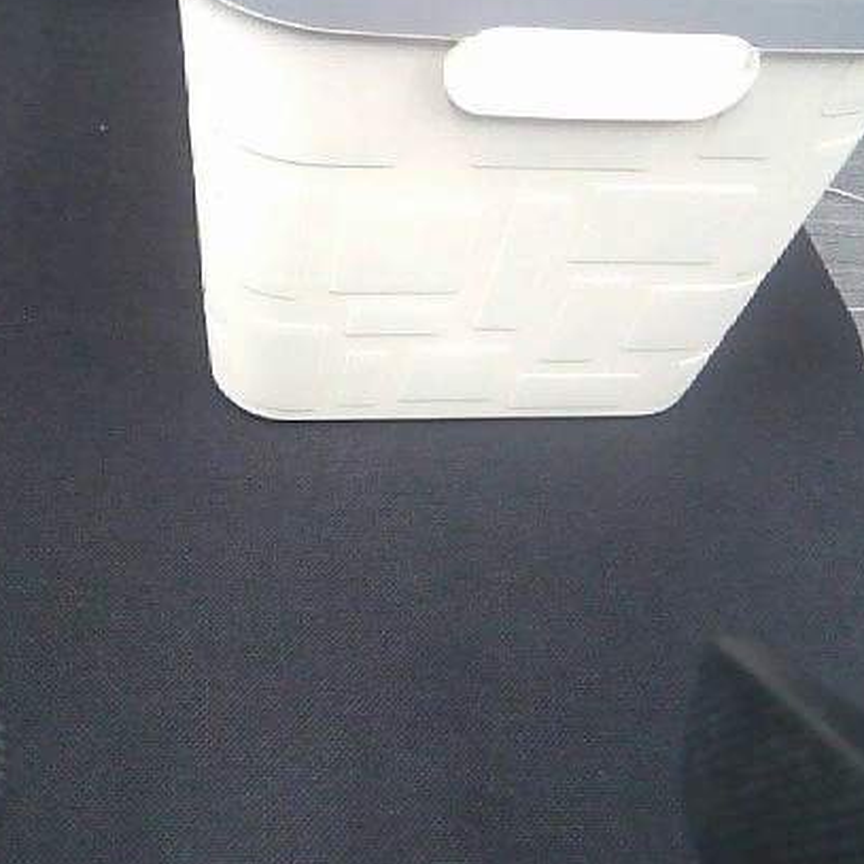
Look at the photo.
- Given the gripper's current pointing direction, how far ahead of the fingertips is the bin seen at (516, 243)?
(a) 257 cm
(b) 26 cm
(c) 120 cm
(d) 56 cm
- b
- Calculate the gripper-frame translation, excluding approach, that aligns the gripper with the bin seen at (516, 243).
(a) right 6 cm, then up 1 cm
(b) left 6 cm, then up 1 cm
- a
